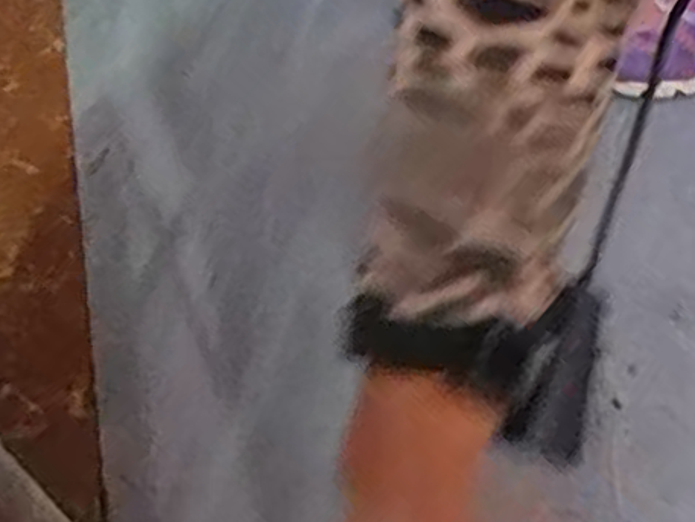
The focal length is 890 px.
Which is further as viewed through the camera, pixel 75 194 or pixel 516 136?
pixel 75 194

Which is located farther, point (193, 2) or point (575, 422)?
point (193, 2)

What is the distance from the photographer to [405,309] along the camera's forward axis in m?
0.303

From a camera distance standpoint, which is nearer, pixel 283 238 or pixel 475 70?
pixel 475 70

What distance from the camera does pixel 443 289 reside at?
30.2 cm

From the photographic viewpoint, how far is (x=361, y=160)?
587mm

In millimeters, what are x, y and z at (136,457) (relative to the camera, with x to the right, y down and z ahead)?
(-108, 98, 494)

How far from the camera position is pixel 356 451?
340 mm

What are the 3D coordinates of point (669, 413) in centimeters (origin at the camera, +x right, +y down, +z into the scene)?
(17.0, 7.9, 47.2)

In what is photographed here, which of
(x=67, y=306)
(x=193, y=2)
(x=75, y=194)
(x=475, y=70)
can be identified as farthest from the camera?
(x=193, y=2)

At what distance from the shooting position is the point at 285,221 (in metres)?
0.575

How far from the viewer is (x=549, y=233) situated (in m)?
0.313

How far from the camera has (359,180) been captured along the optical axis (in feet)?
1.901

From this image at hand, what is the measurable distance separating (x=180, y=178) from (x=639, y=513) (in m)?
0.352

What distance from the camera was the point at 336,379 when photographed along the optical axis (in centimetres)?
50.3

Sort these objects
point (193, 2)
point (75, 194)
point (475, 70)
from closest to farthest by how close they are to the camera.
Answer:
point (475, 70) < point (75, 194) < point (193, 2)

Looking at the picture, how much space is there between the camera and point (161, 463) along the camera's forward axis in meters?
0.492

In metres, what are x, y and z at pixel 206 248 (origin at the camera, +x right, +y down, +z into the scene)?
(-0.087, -0.010, 0.568)

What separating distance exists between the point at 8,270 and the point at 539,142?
0.391 m

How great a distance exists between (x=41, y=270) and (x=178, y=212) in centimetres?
8.8

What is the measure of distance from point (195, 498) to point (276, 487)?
0.135 feet

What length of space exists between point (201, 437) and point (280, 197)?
16.2cm

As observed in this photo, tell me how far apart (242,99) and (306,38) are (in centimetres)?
7.7
